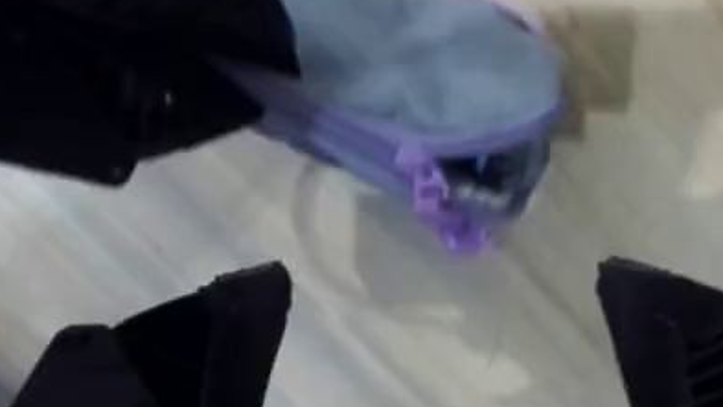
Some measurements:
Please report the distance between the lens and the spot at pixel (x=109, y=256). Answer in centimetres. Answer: Approximately 37.4 cm.
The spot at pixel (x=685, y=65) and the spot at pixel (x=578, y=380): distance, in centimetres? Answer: Approximately 16.1 cm.
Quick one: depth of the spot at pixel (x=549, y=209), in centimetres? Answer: Approximately 31.2 cm.
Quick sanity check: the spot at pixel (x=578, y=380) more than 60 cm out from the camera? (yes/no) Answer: No.
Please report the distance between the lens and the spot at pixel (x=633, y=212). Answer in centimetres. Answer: Approximately 30.3 cm.
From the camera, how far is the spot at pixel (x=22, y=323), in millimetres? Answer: Approximately 398 mm.
